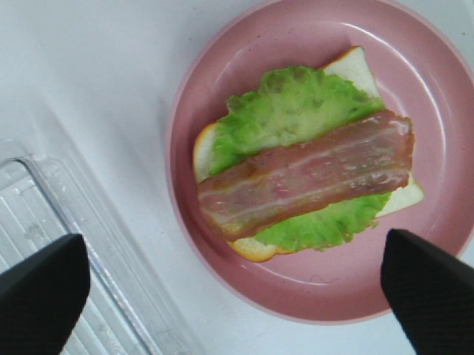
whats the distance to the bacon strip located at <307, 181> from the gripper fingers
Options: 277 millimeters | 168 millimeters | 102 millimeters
102 millimeters
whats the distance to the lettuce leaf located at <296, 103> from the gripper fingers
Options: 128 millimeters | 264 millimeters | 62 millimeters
128 millimeters
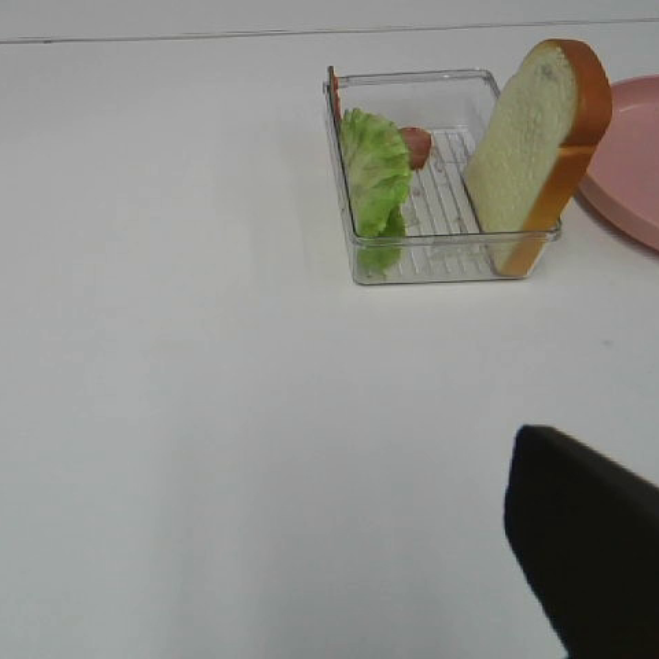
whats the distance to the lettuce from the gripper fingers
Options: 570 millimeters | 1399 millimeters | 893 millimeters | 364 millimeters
364 millimeters
